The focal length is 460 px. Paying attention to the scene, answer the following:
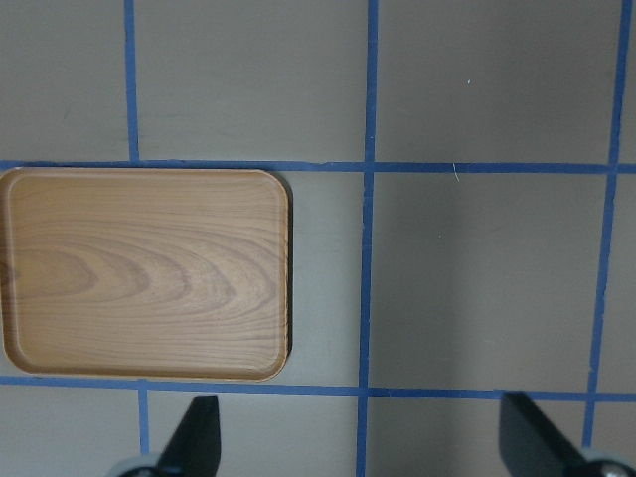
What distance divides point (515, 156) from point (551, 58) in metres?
0.10

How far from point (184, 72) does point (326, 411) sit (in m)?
0.39

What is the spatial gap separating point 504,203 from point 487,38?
163mm

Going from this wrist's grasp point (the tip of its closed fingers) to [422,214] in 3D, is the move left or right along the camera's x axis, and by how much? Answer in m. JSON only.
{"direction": "right", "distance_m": 0.092}

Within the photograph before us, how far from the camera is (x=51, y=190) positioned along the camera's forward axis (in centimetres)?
48.4

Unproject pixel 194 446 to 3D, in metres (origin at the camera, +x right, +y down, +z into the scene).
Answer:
(-0.033, 0.054, 0.120)

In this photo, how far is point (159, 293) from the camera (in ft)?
1.62

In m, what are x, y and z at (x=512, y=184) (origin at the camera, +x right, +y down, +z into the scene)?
(0.193, -0.054, 0.466)

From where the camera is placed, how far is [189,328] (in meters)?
0.50

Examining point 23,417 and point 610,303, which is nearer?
point 610,303

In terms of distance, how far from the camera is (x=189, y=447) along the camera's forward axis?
11.7cm

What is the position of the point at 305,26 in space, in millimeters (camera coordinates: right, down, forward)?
(-17, -209, 455)

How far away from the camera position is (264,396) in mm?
504

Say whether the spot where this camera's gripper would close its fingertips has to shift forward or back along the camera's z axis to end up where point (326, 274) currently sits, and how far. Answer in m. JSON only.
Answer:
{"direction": "forward", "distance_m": 0.325}

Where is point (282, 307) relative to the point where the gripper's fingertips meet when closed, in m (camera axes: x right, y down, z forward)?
(-0.054, 0.016, 0.328)

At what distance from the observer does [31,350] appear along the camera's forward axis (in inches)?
19.94

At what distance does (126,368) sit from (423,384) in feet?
1.07

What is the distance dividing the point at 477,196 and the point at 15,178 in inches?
19.00

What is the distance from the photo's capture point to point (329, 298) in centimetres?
48.8

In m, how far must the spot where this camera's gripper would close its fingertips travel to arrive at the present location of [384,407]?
0.37

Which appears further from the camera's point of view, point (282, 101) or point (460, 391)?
point (460, 391)

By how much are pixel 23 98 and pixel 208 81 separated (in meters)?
0.20

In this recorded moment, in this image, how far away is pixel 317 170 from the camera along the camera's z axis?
47.2 cm

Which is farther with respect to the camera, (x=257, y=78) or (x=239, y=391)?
(x=239, y=391)

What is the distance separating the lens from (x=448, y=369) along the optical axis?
1.618 feet
